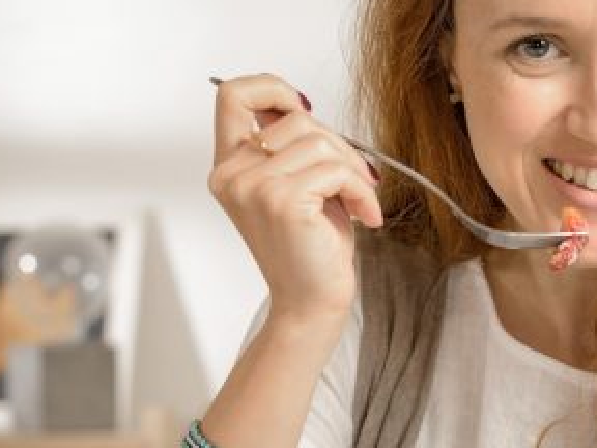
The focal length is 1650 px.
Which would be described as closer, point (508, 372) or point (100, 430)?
point (508, 372)

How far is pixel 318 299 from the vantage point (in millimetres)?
1140

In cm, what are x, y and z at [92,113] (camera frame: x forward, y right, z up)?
(267, -33, 18)

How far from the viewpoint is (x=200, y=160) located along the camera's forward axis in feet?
8.58

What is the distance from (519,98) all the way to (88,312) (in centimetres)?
131

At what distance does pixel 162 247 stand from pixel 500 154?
134 centimetres

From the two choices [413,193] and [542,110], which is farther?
[413,193]

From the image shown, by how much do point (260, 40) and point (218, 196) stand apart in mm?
1479

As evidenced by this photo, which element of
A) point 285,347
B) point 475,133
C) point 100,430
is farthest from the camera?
point 100,430

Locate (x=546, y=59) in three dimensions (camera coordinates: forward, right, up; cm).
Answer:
(127, 19, 13)

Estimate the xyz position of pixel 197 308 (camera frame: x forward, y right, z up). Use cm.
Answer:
(258, -16, -13)

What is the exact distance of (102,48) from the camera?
2.67 m

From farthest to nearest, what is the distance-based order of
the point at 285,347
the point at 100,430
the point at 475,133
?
the point at 100,430 → the point at 475,133 → the point at 285,347

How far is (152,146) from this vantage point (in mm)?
2635

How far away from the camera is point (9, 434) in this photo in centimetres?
234

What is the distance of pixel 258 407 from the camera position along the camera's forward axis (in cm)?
111

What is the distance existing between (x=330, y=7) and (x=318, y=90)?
0.45 feet

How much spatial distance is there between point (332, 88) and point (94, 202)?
432 mm

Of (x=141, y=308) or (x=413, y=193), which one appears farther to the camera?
(x=141, y=308)

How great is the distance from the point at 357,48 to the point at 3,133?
1261 mm

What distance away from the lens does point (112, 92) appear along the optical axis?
2.66 metres

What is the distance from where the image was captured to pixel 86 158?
2.66 meters

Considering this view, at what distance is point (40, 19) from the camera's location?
8.87ft
